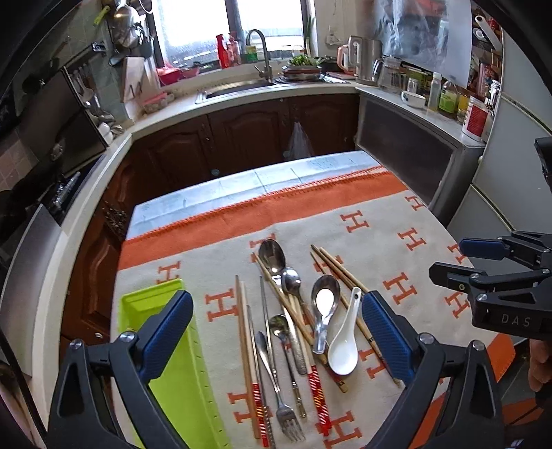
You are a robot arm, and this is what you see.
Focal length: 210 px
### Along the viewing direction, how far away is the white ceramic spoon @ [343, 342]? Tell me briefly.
It's roughly 237 millimetres from the lens.

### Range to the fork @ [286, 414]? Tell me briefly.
Somewhere near 184 millimetres.

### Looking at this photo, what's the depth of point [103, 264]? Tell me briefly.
Approximately 430 millimetres.

